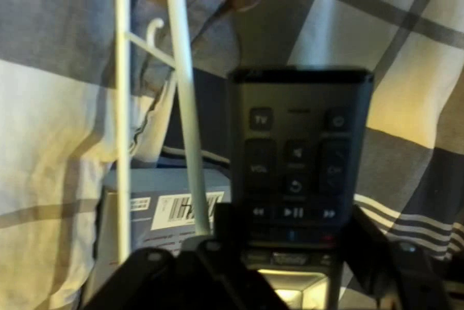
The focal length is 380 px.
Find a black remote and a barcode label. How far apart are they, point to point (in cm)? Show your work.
Black remote: at (297, 107), depth: about 12.6 cm
Barcode label: at (174, 211), depth: about 27.6 cm
Difference across the image: about 7.2 cm
Depth difference = 27.6 - 12.6 = 15.0 cm
Straight-line distance = sqrt(difference across the image^2 + depth difference^2) = sqrt(7.2^2 + 15.0^2) = 16.6 cm
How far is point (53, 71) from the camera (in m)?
0.165
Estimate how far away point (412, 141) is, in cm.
30.4
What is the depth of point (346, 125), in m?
0.127
